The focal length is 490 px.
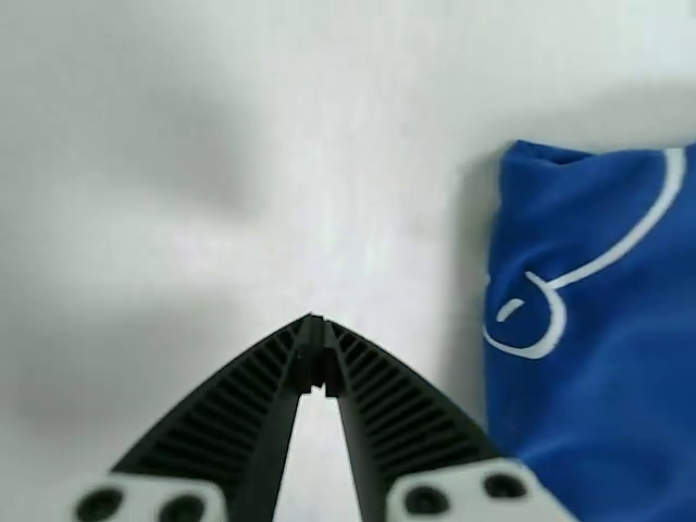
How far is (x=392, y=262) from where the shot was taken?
0.158 meters

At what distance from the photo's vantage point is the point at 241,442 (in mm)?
87

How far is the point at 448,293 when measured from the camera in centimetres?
16.2

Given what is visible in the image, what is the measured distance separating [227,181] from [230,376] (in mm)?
66

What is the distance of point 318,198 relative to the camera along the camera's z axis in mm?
149

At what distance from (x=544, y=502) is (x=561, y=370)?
0.107 meters

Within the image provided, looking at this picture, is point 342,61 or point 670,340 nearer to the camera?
point 342,61

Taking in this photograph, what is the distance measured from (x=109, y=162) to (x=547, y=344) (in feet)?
0.495

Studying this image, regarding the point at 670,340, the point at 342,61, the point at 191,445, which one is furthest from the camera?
the point at 670,340

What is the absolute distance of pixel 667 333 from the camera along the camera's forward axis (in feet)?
0.542

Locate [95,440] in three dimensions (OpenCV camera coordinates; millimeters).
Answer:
(-95, 67, 185)

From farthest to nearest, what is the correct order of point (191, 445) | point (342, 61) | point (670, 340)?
point (670, 340) → point (342, 61) → point (191, 445)

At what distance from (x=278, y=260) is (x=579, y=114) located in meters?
0.098

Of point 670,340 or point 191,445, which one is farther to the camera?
point 670,340

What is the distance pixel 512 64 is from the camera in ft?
0.442

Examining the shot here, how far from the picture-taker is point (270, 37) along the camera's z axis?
13.1 centimetres

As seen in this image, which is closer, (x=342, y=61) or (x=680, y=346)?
(x=342, y=61)

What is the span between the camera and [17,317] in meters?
0.165

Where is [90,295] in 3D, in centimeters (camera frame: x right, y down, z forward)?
(-8.4, 1.1, 16.2)

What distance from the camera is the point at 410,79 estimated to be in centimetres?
13.6

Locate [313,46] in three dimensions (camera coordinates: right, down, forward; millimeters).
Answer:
(-9, -58, 132)

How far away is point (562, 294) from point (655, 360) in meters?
0.044

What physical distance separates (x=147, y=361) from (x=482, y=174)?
12.8 centimetres
